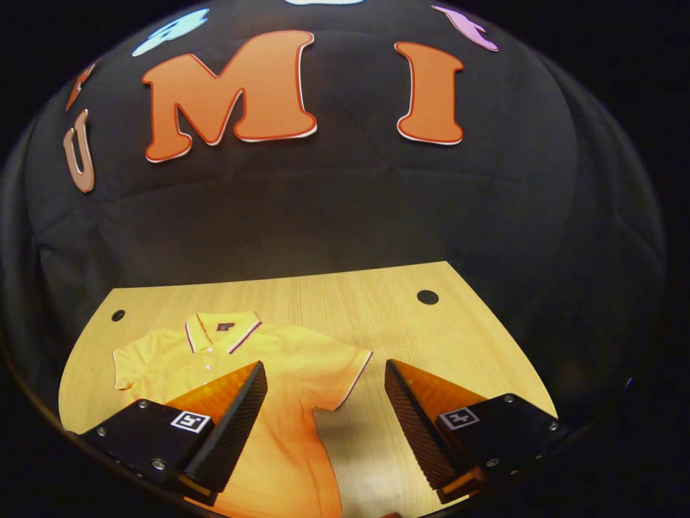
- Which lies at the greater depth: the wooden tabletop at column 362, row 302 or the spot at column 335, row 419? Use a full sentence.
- Ranking the wooden tabletop at column 362, row 302 and the spot at column 335, row 419 by depth, the farther comes out as the wooden tabletop at column 362, row 302.
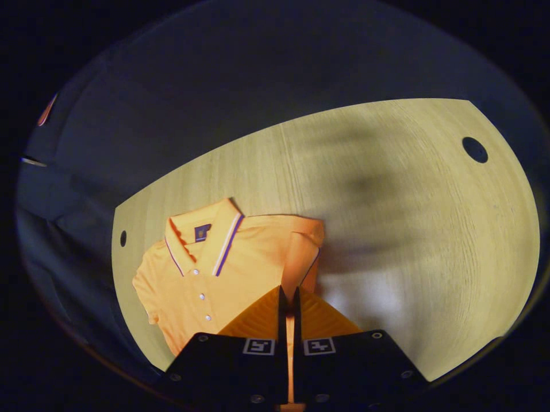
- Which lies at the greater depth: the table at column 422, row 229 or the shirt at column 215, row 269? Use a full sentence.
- Ranking the table at column 422, row 229 and the shirt at column 215, row 269 by depth, the farther comes out as the shirt.
